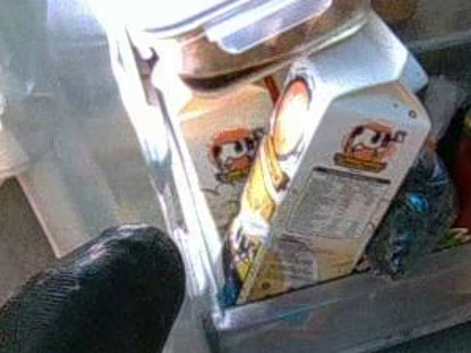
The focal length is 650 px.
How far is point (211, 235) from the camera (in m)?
0.43
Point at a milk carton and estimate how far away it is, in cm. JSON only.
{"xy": [342, 144], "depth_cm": 35.8}
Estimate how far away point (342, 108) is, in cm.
34.5
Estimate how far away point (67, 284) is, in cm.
7.6
